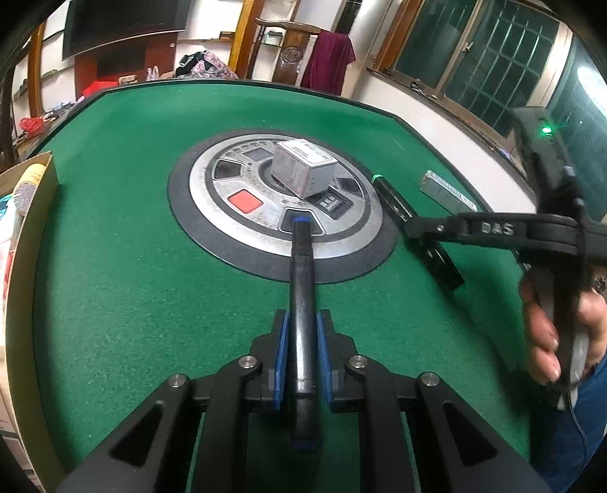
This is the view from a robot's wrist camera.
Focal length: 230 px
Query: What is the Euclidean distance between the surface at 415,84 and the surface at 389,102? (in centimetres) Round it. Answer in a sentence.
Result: Taking depth into account, the surface at 415,84 and the surface at 389,102 are 28 centimetres apart.
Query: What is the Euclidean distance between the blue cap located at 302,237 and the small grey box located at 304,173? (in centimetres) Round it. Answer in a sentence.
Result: Taking depth into account, the blue cap located at 302,237 and the small grey box located at 304,173 are 6 centimetres apart.
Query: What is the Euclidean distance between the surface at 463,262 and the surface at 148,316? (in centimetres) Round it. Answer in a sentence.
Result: Taking depth into account, the surface at 463,262 and the surface at 148,316 are 29 centimetres apart.
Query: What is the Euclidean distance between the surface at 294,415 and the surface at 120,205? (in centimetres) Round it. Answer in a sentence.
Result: Taking depth into account, the surface at 294,415 and the surface at 120,205 are 19 centimetres apart.
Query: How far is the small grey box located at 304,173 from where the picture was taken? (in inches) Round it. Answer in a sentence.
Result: From the lens, the small grey box located at 304,173 is about 7 inches away.
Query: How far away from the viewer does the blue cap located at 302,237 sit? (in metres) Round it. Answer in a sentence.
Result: The blue cap located at 302,237 has a depth from the camera of 0.16 metres.
